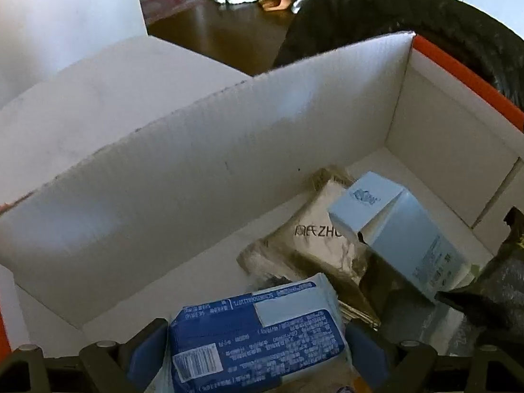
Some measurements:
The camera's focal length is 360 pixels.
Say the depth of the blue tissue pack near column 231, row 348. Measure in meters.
approximately 0.134 m
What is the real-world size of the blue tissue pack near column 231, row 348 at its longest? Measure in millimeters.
approximately 72 mm
